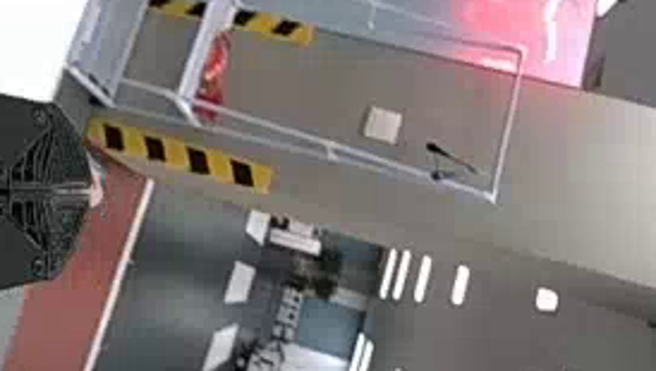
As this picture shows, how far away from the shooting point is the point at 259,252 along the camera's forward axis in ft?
26.971

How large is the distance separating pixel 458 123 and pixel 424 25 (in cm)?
41.7

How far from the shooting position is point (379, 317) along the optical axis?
11.852 metres

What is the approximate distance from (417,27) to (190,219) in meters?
2.500

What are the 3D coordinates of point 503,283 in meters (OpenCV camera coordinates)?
(1.572, 0.893, 4.905)

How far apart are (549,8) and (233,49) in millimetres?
1287

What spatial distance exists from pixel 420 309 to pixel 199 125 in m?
6.783

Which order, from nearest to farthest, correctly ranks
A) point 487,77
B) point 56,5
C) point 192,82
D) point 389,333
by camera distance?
point 56,5 < point 192,82 < point 487,77 < point 389,333

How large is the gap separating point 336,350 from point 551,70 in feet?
44.590

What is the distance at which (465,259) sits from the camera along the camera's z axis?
2.472 m

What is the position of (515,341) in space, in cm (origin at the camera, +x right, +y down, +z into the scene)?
(145.4, 122.3, 424.1)

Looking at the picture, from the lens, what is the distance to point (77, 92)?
1901mm

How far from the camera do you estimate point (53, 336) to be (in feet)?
7.402

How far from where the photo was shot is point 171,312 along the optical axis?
413.9cm

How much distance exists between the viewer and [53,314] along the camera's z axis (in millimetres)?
2204

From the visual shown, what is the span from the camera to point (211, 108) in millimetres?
1694

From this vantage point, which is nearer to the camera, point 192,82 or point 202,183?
point 192,82

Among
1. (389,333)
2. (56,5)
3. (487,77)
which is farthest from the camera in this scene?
(389,333)

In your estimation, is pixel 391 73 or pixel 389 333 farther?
pixel 389 333

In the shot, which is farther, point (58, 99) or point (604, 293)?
point (604, 293)

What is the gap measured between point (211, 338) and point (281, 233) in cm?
315.8

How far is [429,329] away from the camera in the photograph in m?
7.117

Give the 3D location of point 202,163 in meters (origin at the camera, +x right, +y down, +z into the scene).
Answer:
(-0.505, -0.086, 2.036)
